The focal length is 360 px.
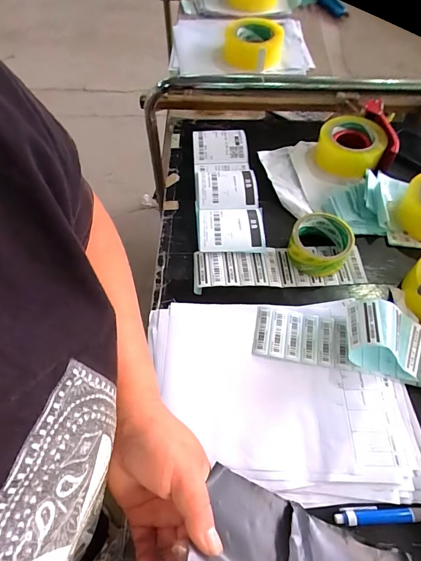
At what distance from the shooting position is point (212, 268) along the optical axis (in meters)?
0.539

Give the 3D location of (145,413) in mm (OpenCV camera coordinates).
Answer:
(-51, 105, 279)

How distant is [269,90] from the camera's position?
2.400ft

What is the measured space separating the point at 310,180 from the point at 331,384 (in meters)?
0.384

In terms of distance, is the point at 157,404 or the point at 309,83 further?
the point at 309,83

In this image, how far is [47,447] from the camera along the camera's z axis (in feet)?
0.607

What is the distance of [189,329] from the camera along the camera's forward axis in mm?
491

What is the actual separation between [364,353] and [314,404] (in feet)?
0.318

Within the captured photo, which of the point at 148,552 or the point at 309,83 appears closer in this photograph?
the point at 148,552

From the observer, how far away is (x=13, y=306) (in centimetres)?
16.3

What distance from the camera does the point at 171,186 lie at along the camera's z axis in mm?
657

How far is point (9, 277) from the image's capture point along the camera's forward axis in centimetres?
16.2

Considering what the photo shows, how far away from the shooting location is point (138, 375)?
0.301 metres

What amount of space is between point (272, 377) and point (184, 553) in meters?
0.247

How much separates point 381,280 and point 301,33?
74.8cm

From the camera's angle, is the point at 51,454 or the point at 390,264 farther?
the point at 390,264

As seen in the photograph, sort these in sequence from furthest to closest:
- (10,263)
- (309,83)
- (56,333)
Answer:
(309,83), (56,333), (10,263)

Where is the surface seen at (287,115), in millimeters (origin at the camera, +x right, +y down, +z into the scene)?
(173, -372, 801)

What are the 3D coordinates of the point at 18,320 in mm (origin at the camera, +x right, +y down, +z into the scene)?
(-89, 18, 164)

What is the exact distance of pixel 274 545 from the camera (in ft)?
0.900

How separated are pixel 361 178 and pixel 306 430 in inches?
18.20

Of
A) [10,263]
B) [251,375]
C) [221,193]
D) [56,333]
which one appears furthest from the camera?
[221,193]

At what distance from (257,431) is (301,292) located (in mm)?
209
